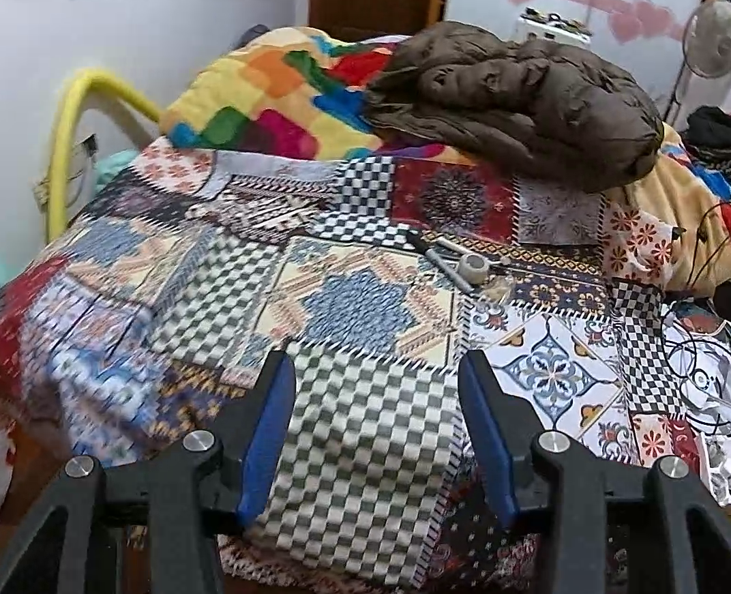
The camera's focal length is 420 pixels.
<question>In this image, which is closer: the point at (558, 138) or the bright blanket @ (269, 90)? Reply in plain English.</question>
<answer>The point at (558, 138) is in front.</answer>
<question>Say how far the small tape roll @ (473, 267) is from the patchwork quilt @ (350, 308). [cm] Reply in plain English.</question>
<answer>Best guess: 17.1cm.</answer>
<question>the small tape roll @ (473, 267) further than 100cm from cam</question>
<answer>no</answer>
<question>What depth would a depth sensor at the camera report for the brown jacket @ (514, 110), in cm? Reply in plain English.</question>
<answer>Around 59.3cm.</answer>
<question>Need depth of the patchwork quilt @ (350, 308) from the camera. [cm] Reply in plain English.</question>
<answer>The depth is 49.1cm.</answer>
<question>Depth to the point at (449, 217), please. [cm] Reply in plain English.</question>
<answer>Close to 66.4cm.</answer>
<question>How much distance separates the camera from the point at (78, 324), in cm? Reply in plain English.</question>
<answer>Depth: 38.9cm.</answer>
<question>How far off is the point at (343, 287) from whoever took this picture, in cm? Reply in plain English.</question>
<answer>The camera is 51.3cm from the point at (343, 287).</answer>
